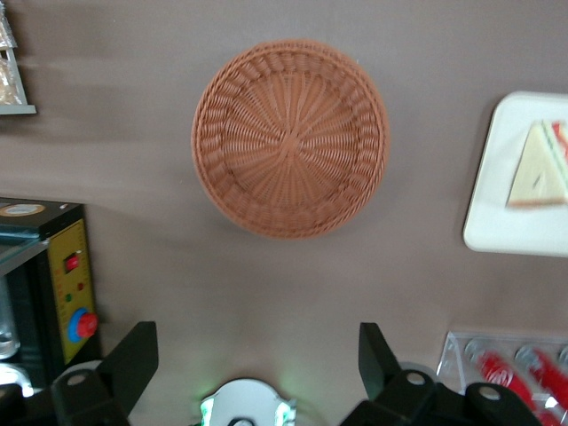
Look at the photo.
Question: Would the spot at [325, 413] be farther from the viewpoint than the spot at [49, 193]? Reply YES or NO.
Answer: YES.

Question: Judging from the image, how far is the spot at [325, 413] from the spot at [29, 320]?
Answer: 0.598 m.

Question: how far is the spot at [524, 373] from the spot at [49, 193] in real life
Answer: 0.913 m.

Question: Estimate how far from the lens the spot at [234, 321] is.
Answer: 0.679 m.

